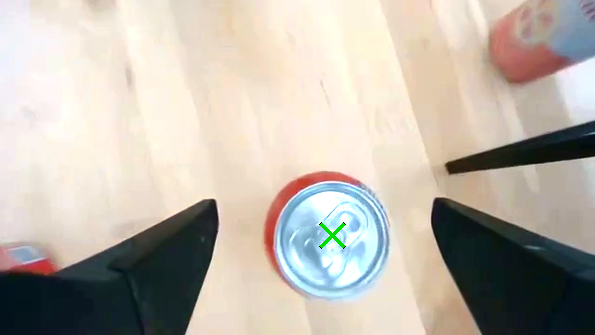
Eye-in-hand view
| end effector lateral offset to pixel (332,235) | right: 5 mm |
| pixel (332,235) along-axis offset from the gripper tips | 21 mm |
